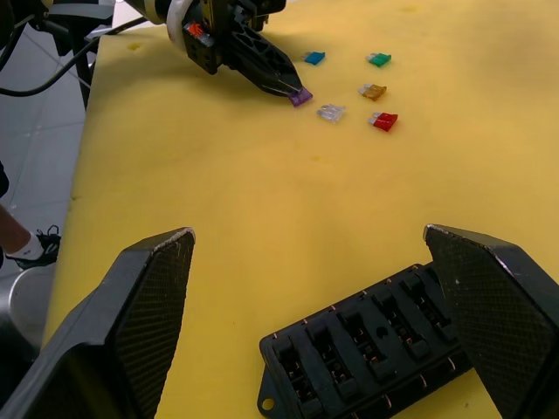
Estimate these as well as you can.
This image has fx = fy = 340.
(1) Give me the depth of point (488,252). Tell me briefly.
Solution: 2.9 in, roughly.
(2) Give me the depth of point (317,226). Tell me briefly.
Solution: 8.5 in, roughly.
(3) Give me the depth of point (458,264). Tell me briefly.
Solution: 3.4 in, roughly.
